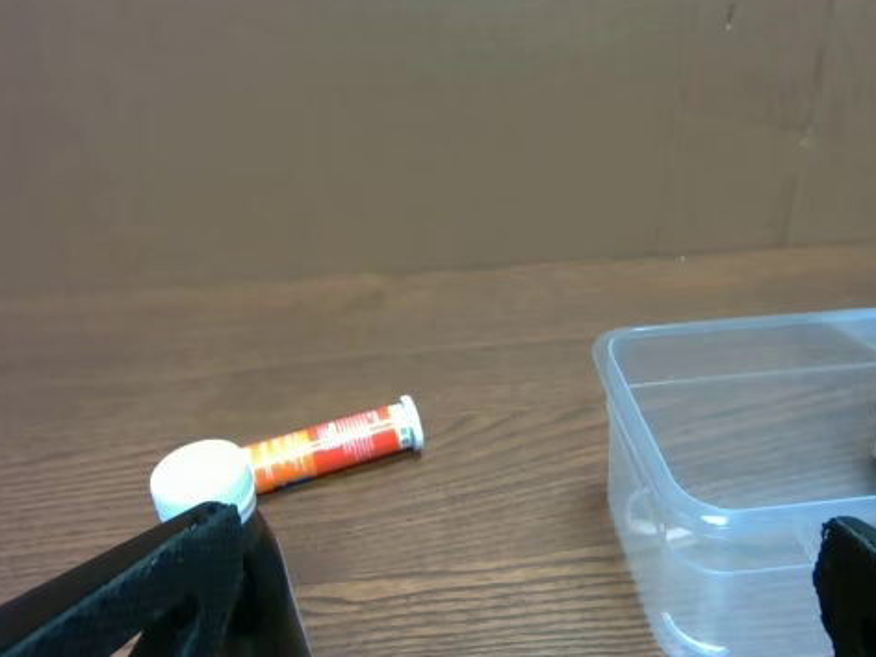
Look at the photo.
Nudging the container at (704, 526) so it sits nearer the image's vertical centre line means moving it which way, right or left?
Left.
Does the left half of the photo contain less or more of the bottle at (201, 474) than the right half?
More.
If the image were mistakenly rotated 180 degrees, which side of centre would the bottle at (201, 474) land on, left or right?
Right.
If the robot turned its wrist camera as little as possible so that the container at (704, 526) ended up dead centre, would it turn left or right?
Right.
